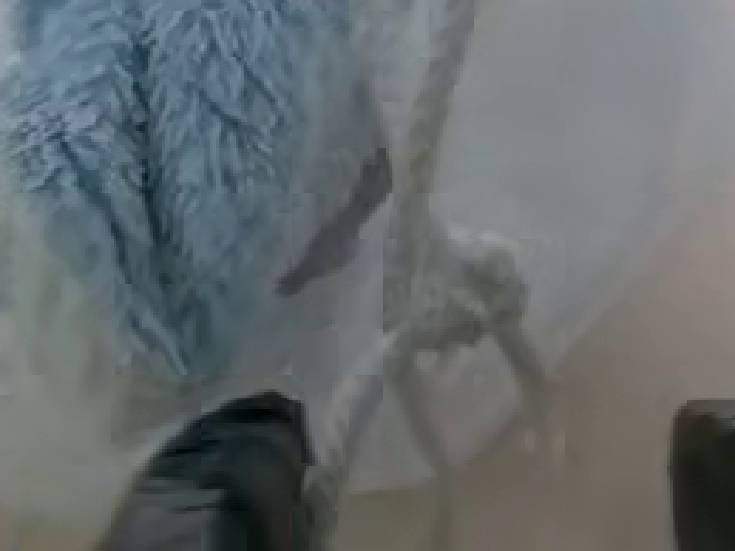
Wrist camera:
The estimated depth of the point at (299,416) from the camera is 3.6 inches.
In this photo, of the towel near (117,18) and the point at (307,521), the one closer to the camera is the point at (307,521).
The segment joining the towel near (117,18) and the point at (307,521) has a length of 2.2 inches.
